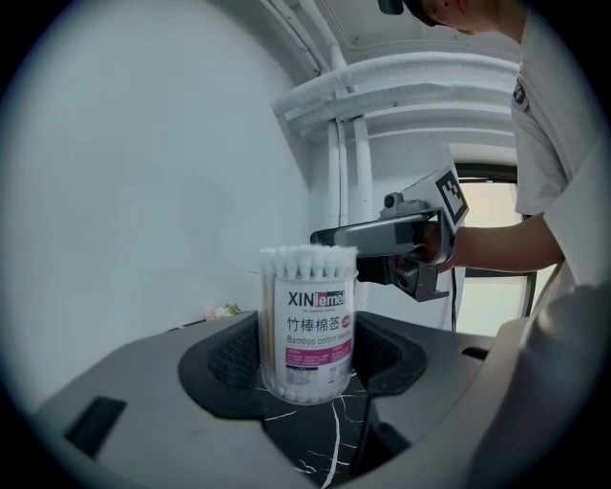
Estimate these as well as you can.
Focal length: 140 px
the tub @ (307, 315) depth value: 60 millimeters
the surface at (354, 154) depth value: 1012 millimeters
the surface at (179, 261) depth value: 445 millimeters
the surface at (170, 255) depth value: 416 millimeters
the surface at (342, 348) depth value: 64 millimeters
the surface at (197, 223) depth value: 503 millimeters
